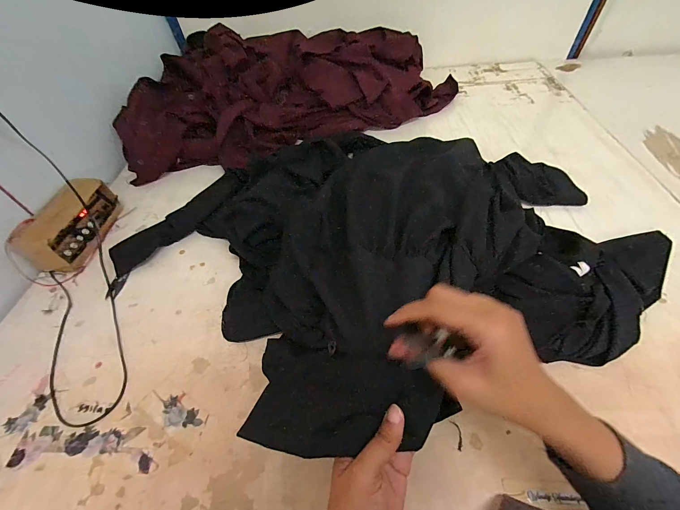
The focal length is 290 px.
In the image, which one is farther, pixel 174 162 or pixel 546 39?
pixel 546 39

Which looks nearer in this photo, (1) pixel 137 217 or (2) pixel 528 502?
(2) pixel 528 502

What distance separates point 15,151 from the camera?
0.50 metres

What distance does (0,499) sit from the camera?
338mm

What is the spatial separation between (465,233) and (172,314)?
0.48 meters

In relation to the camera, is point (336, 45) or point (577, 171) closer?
point (577, 171)

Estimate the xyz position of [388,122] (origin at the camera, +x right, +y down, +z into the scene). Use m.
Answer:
(0.126, -0.342, 0.752)

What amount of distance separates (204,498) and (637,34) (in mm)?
1555

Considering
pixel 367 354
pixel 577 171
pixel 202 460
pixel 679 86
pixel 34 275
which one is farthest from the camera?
pixel 679 86

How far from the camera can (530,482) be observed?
12.61 inches

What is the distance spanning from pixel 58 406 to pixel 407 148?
0.74 metres

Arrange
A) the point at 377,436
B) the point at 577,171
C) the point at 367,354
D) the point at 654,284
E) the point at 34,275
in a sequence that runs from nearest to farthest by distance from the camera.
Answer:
the point at 377,436 < the point at 367,354 < the point at 654,284 < the point at 34,275 < the point at 577,171

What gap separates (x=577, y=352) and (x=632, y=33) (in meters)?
1.16

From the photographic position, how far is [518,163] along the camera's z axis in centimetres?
60.8

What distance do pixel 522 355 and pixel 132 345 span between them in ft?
1.68

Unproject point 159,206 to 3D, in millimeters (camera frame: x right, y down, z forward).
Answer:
(-393, -105, 634)

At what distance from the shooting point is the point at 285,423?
27.5cm

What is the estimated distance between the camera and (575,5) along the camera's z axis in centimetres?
85.2

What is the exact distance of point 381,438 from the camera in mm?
240

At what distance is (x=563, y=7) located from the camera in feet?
2.82

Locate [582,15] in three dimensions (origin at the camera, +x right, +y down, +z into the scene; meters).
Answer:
(0.721, -0.711, 0.866)

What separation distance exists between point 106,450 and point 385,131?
31.73 inches

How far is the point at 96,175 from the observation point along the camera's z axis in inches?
26.72
